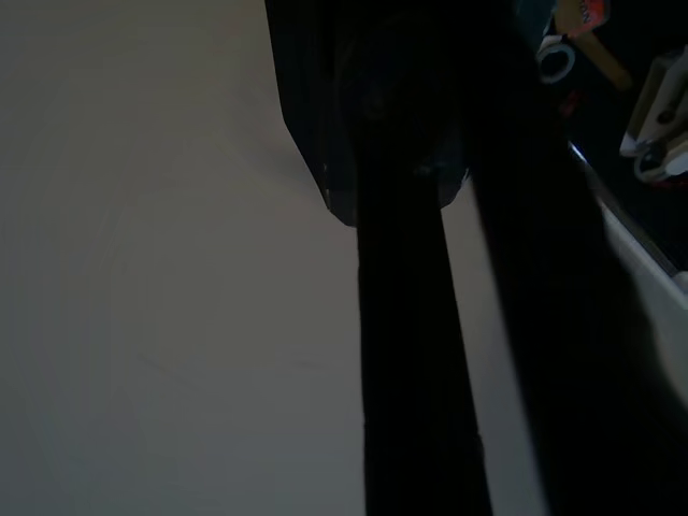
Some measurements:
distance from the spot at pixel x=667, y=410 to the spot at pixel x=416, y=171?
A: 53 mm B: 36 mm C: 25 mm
A
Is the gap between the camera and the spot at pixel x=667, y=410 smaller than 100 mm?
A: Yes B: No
A
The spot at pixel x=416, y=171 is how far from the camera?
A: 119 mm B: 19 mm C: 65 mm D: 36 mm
C
